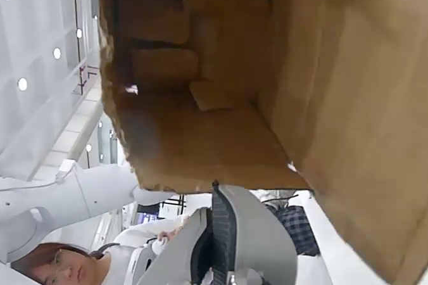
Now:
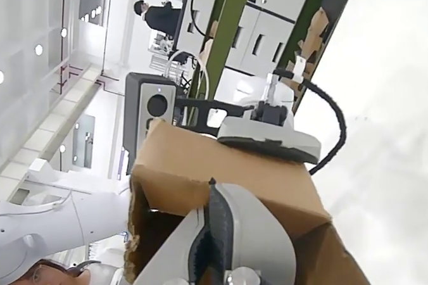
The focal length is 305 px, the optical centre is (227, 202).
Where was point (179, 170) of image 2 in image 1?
moved
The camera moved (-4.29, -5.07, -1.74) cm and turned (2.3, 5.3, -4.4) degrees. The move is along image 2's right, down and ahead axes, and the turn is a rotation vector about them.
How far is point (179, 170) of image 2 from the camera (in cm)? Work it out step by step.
Same point in image 1: it moved, so can't triangulate
Estimated depth: about 13.2 cm
